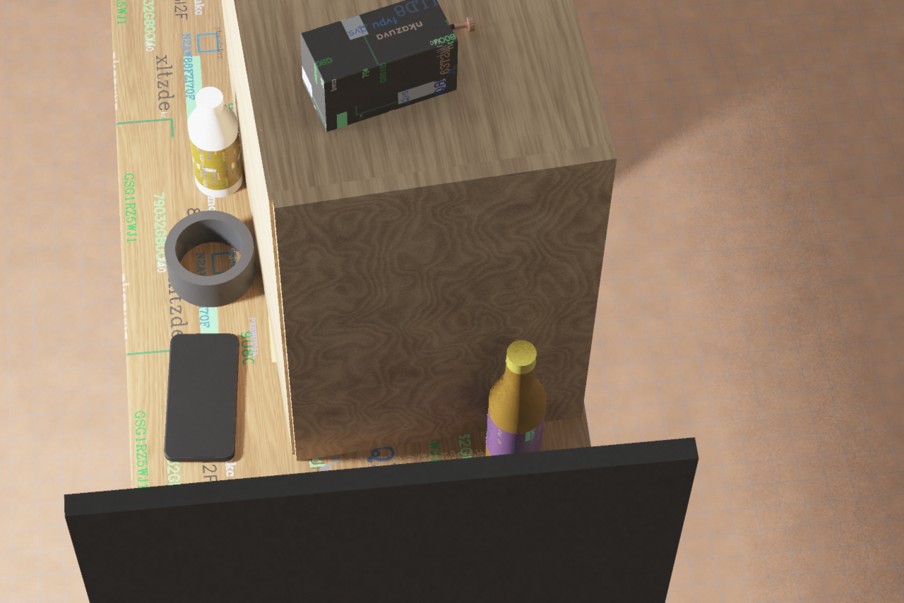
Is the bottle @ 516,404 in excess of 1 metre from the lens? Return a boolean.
True
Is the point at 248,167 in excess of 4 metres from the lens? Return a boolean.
False
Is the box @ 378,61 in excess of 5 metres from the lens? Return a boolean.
False
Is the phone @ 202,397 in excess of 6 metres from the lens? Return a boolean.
False
